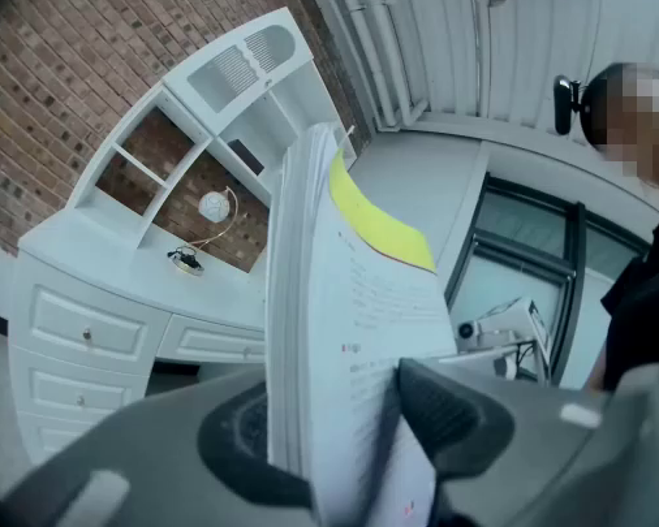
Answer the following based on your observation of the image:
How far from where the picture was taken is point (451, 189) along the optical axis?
1.23 m

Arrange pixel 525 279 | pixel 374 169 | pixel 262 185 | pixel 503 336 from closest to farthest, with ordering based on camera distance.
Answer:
pixel 503 336, pixel 262 185, pixel 525 279, pixel 374 169

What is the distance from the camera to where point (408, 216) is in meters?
1.30

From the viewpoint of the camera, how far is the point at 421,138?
60.81 inches

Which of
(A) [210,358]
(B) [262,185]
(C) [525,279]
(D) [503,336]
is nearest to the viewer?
(D) [503,336]

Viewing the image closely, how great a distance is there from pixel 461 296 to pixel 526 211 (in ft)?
3.36

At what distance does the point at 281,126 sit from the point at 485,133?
1592mm

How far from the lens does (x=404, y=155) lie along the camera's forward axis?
154.4 centimetres

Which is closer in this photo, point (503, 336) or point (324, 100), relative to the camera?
point (503, 336)

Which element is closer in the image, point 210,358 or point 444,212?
point 210,358

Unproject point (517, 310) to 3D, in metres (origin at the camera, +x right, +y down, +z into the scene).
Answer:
(0.177, 0.046, 0.135)

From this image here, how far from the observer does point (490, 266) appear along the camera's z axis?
1.22m

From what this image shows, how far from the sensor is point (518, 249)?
1.03 meters

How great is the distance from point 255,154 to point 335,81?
942 millimetres

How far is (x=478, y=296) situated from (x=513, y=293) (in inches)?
10.95

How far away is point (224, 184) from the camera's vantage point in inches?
40.40

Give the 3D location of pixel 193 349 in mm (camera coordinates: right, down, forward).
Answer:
(-425, 262, 529)

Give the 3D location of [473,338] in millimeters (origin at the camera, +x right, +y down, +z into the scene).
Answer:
(152, 83, 170)

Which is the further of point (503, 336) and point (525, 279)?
point (525, 279)

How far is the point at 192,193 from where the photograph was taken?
3.001 ft

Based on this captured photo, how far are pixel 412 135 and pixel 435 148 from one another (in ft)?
1.05

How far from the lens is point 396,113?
1.43 m

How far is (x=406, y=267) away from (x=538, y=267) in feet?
5.50
